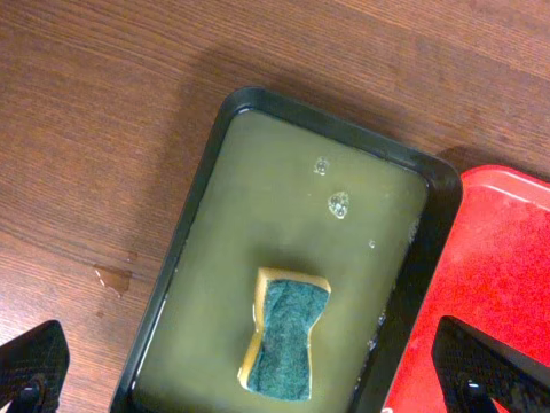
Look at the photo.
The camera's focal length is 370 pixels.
How far are the fingers' ends from the sponge at x=291, y=293 in m?
~0.186 m
How far are the fingers' ends from the red tray at x=525, y=279 in m?
~0.325 m
